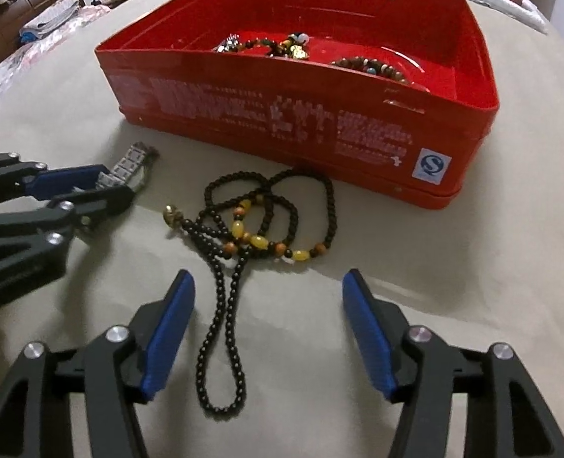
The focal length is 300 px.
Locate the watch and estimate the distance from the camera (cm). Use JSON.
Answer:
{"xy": [133, 165], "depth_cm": 17.2}

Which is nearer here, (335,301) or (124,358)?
(124,358)

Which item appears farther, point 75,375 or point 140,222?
point 140,222

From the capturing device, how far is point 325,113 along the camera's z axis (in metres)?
0.13

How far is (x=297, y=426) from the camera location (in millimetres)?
103

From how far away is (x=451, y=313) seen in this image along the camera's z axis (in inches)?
4.78

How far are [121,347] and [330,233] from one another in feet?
0.35

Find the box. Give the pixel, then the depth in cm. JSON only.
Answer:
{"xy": [293, 116], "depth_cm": 14.0}

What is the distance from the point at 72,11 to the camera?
4.483ft

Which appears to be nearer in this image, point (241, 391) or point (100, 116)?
point (241, 391)

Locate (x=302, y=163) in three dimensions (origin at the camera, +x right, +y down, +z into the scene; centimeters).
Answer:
(1.1, -3.6, 16.5)

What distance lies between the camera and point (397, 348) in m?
0.07

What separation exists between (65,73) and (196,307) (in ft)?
1.25

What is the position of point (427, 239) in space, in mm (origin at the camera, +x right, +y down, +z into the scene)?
(74, 7, 142)

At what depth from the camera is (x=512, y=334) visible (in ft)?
0.36

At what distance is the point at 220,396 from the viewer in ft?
0.36

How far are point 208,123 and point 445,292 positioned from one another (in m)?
0.16

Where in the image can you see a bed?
(22, 27)

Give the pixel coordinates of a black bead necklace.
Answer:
[254, 234]

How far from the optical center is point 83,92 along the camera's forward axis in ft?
0.81

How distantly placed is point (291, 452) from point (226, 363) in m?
0.05
